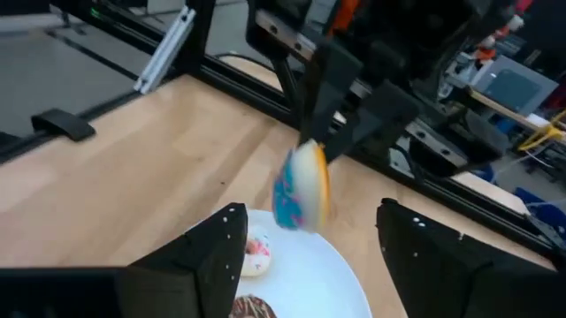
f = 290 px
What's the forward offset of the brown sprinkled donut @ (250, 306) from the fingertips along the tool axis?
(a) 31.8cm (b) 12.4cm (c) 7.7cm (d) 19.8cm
c

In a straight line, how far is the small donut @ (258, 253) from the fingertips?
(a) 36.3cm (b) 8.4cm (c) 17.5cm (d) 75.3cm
c

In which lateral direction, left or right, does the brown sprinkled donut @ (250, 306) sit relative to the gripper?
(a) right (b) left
b

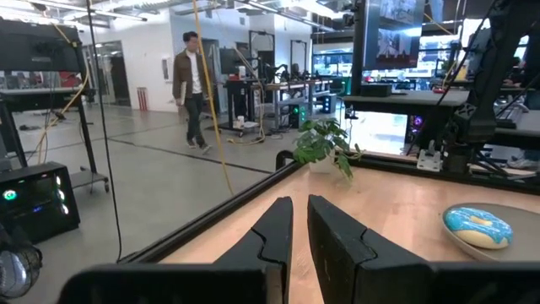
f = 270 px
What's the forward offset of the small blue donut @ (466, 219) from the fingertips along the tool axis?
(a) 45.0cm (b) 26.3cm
b

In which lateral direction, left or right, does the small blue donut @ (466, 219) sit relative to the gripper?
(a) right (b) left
a

